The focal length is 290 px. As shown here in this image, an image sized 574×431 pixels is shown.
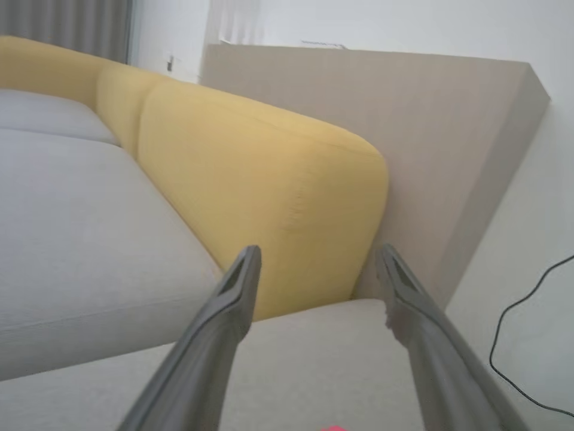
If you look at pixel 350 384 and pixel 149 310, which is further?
pixel 149 310

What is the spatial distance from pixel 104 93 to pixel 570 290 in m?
2.47

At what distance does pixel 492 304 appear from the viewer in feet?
2.41

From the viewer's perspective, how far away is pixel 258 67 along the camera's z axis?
1.19m

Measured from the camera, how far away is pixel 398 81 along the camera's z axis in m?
0.70

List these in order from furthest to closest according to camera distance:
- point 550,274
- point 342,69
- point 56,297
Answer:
point 342,69 → point 550,274 → point 56,297

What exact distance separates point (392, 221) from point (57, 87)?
2.50 m

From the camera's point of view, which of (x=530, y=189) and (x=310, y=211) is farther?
(x=530, y=189)

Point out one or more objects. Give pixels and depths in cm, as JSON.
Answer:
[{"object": "yellow backrest", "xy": [255, 179], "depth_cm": 60.5}]

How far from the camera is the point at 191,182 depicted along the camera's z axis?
0.86 meters

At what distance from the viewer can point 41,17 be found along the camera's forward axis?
2.59 metres

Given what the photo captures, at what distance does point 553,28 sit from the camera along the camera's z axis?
2.078 feet

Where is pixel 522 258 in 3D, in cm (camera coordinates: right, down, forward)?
(60.7, 10.9, 68.3)

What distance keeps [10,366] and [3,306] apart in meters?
0.08

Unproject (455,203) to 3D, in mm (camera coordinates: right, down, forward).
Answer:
(360, -27, 592)

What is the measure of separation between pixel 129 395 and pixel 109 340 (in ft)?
0.60

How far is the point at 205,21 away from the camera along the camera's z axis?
1.57m

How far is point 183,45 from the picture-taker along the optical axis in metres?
1.82
